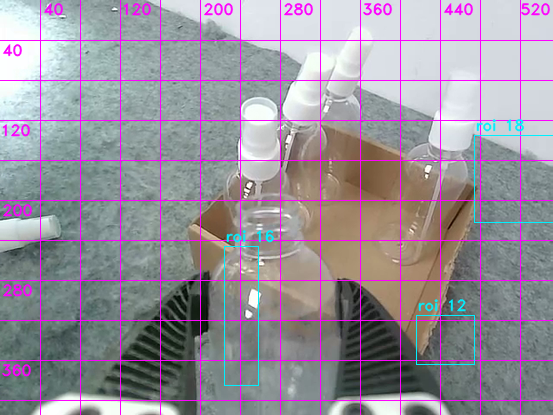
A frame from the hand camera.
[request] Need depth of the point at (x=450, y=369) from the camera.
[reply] About 26.5 centimetres.
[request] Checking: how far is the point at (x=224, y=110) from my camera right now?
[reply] About 40.7 centimetres.
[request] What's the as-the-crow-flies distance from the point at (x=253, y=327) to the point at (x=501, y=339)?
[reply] About 23.5 centimetres.
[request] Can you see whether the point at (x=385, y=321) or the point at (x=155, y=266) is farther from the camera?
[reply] The point at (x=155, y=266).
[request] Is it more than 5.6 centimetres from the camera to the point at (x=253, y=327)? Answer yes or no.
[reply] Yes.
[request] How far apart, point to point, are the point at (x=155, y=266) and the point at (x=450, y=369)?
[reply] About 21.7 centimetres.
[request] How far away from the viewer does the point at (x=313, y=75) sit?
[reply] About 24.6 centimetres.
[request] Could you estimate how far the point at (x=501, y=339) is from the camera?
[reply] About 28.1 centimetres.
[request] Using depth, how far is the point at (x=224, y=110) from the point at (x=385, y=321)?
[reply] About 34.1 centimetres.
